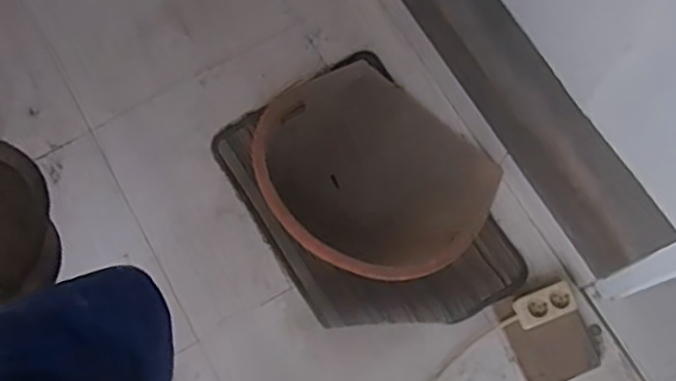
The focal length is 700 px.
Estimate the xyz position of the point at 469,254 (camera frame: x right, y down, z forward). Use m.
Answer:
(0.245, 0.119, 1.302)

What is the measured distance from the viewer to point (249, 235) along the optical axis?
1361mm

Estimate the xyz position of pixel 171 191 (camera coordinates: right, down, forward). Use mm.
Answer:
(-331, 1, 1393)

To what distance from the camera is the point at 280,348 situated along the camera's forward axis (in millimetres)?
1299

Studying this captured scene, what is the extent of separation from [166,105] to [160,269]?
33.6 centimetres

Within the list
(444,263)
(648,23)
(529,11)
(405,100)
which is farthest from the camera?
(405,100)

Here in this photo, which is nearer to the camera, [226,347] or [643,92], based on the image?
[643,92]

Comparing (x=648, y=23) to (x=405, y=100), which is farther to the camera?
(x=405, y=100)

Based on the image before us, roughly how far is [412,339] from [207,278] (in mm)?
408

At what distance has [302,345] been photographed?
4.258 feet

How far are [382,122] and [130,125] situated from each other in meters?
0.515

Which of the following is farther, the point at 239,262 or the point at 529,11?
the point at 239,262

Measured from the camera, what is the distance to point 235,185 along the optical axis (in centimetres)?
136.2

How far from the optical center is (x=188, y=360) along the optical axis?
129.0cm

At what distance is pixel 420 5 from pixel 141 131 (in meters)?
0.612

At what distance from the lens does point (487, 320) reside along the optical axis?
127.3 centimetres

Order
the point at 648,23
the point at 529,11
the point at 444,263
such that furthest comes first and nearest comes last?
the point at 444,263 → the point at 529,11 → the point at 648,23

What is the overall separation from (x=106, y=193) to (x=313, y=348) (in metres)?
0.513

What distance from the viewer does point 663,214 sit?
930mm

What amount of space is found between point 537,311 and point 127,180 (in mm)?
827

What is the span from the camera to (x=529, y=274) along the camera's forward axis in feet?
4.280

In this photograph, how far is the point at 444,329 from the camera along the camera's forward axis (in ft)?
4.173

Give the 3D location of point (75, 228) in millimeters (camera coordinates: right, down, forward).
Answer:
(-513, 73, 1365)
